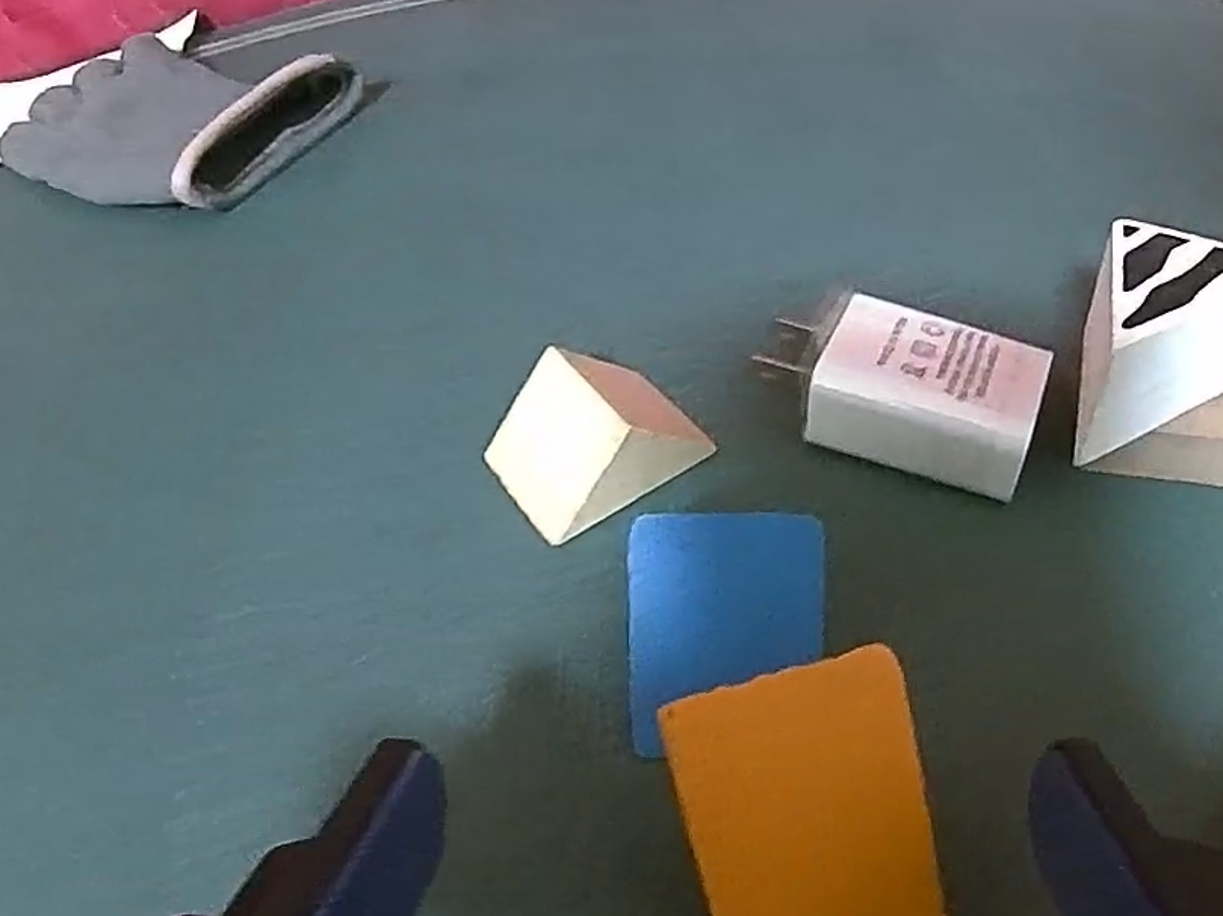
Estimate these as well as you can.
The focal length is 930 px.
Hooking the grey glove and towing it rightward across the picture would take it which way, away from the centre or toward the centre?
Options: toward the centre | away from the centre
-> toward the centre
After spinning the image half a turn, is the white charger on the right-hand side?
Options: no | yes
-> no
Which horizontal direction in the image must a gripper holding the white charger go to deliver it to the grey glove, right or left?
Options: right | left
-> left
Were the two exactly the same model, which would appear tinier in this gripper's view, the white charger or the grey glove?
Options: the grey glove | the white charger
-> the grey glove
